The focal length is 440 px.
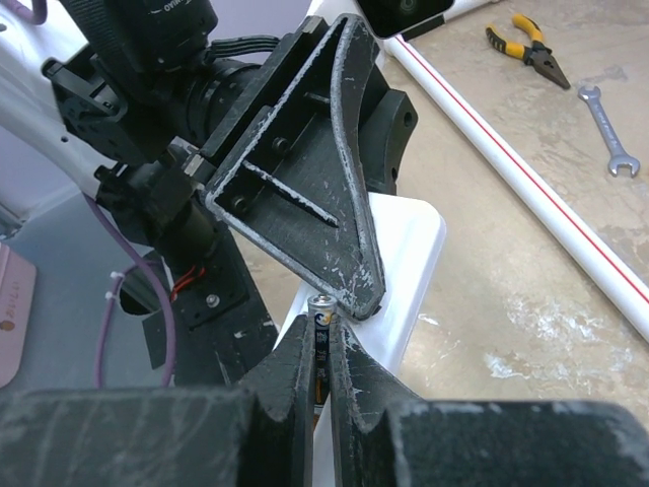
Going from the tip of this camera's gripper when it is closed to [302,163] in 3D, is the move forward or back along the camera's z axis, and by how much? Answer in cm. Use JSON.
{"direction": "forward", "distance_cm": 3.3}

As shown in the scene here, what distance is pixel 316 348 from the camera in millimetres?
116

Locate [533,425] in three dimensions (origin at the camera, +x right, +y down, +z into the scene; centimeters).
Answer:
(1.5, 1.3, 3.2)

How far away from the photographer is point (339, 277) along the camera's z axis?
6.06 inches

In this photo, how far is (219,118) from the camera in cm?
21.5

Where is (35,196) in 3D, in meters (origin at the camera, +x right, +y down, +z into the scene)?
(-0.437, -0.071, 0.667)

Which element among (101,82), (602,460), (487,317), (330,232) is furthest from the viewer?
(487,317)

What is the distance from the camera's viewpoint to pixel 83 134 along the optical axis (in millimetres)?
295

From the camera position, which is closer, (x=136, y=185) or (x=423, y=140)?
(x=136, y=185)

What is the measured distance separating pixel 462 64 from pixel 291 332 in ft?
1.808

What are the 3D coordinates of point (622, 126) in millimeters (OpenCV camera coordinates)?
(297, -117, 433)

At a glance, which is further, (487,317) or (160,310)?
(160,310)

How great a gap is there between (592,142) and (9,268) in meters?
0.672

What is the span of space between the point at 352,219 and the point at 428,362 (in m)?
0.230

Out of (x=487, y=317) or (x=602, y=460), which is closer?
(x=602, y=460)

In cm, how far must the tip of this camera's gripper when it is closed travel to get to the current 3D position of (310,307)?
0.8

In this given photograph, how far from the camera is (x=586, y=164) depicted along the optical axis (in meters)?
0.419

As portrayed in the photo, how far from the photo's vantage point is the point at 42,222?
0.651m

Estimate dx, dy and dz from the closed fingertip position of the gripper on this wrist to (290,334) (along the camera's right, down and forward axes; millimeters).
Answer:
(-9, -4, -30)

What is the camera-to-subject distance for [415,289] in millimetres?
154

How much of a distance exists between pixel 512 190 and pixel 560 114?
11.9 cm

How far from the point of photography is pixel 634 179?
39.3 centimetres

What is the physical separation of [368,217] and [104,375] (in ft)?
1.302

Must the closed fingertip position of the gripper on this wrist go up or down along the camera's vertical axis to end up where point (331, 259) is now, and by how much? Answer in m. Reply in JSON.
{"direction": "up", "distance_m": 0.023}

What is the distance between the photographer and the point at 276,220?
17.6cm

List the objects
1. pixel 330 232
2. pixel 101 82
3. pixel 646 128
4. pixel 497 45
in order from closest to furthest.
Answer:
pixel 330 232 < pixel 101 82 < pixel 646 128 < pixel 497 45

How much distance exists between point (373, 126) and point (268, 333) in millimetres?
260
